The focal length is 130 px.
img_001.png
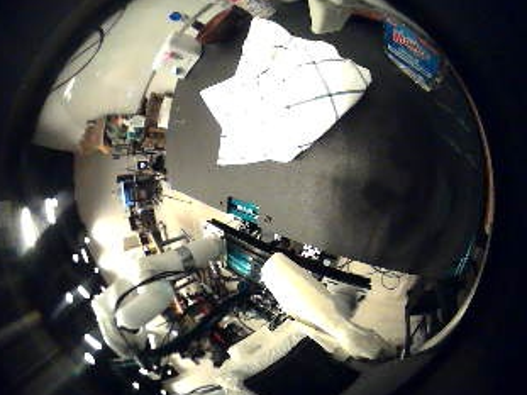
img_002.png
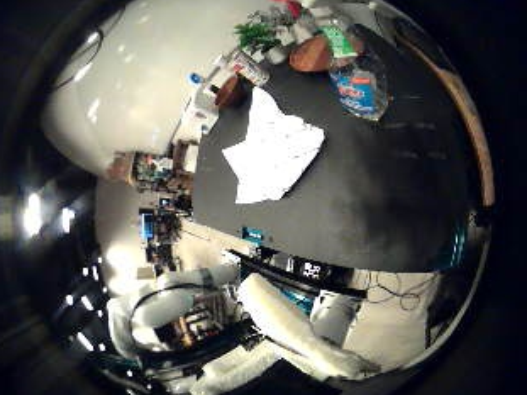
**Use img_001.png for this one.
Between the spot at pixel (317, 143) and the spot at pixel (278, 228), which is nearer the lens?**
the spot at pixel (317, 143)

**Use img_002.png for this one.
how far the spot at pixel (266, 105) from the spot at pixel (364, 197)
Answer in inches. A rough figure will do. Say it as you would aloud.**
fifteen inches

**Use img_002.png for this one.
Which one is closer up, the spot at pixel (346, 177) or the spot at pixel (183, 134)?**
the spot at pixel (346, 177)

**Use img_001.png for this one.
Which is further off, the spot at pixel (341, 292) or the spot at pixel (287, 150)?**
the spot at pixel (341, 292)

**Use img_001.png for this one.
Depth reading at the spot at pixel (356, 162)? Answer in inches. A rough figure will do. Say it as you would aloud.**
six inches

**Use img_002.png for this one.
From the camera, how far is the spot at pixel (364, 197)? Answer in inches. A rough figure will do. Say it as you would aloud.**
eight inches

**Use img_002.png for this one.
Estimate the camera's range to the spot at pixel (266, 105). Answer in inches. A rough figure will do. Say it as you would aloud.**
fourteen inches

